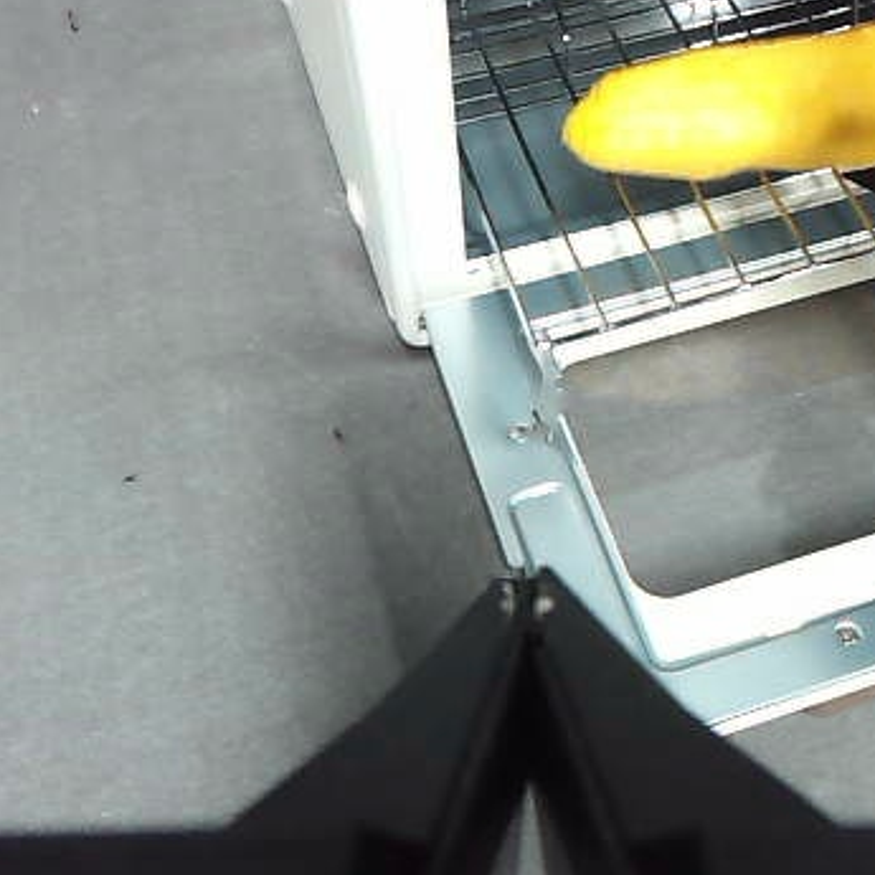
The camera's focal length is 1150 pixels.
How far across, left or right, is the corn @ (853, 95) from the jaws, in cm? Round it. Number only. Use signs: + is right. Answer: 7
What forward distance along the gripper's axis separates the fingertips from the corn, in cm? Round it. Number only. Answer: 16
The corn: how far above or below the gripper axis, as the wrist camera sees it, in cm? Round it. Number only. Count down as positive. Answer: -4
